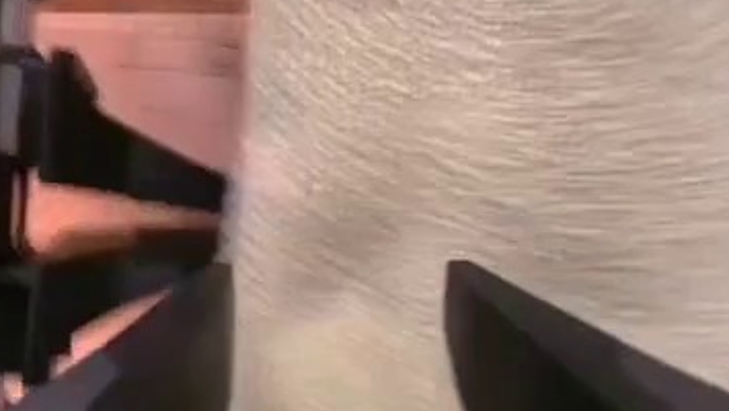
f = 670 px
Check: pixel (362, 169) nearer than 400 mm to camera? Reply YES or NO.
YES

Let me know the depth of pixel (249, 198). Report lengths in millimeters. Use a full sentence.
In this image, the depth of pixel (249, 198) is roughly 190 mm.

Please tell me whether pixel (313, 383) or pixel (335, 21) is farther from the camera. Use a full sentence.
Of pixel (313, 383) and pixel (335, 21), the camera is farther from pixel (313, 383).

Now find how far pixel (249, 198) is from pixel (163, 77). Report lengths in millimeters. Use a full sentence.
The straight-line distance between pixel (163, 77) and pixel (249, 198) is 52 mm.

